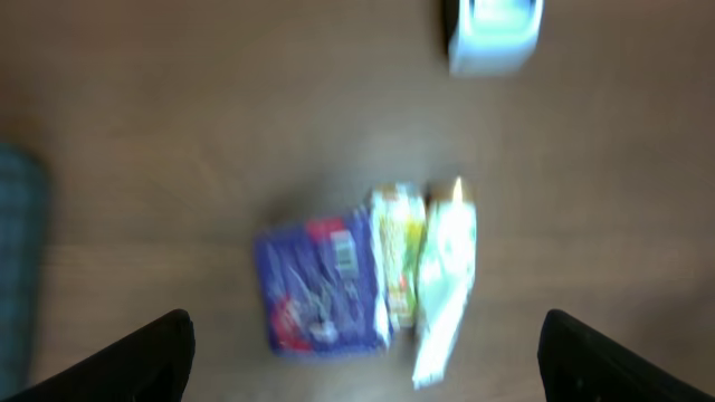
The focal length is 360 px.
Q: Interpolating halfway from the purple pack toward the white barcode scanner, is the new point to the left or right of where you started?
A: right
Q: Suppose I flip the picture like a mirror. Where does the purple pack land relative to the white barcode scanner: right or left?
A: right
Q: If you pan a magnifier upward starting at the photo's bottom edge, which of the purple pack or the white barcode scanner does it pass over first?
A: the purple pack
